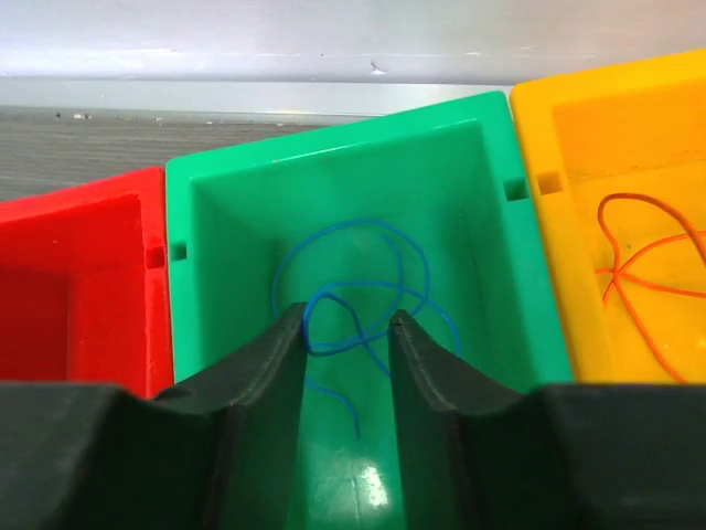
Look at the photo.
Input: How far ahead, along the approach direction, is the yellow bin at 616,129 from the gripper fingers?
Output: 5.8 cm from the fingertips.
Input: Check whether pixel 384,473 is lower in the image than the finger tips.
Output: Yes.
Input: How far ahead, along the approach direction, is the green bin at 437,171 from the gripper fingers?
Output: 5.7 cm from the fingertips.
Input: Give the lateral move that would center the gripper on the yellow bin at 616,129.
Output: 9.9 cm to the right, approximately.
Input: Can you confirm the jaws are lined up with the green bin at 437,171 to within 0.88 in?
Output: No.
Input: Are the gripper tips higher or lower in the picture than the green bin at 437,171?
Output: The gripper tips are lower in the picture.
